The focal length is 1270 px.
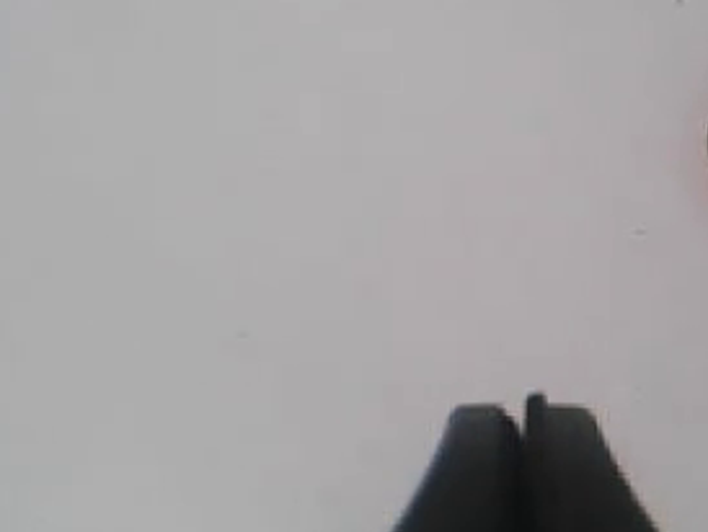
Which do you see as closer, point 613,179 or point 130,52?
point 613,179

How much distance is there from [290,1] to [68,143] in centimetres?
10.1

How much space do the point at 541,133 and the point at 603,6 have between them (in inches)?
2.33

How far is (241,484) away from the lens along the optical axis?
0.44 meters

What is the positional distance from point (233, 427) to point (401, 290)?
0.07 meters

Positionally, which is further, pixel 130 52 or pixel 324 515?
pixel 130 52

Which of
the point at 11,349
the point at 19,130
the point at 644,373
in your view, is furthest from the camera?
the point at 19,130

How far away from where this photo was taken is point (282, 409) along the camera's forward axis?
1.469 feet

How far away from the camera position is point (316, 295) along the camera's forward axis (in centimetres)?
46.0

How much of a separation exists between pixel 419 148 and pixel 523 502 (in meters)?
0.38

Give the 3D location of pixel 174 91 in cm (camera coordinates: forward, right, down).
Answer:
(49.9, -6.9, -6.8)

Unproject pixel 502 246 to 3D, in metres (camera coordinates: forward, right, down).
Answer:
(0.453, 0.053, -0.007)

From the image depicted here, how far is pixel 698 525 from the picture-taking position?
0.41 metres

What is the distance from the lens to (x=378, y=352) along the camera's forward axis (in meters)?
0.45

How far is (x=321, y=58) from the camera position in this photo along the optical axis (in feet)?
1.62

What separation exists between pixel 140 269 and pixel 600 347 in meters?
0.17

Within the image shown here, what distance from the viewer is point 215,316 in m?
0.46

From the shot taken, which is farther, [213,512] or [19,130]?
[19,130]

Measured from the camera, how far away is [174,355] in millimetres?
462

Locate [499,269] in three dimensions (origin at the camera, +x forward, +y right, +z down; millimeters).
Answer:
(451, 52, 2)

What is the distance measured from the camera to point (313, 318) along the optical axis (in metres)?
0.46

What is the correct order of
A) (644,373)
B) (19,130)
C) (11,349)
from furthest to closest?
(19,130) > (11,349) > (644,373)

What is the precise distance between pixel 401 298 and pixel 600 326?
0.07 metres
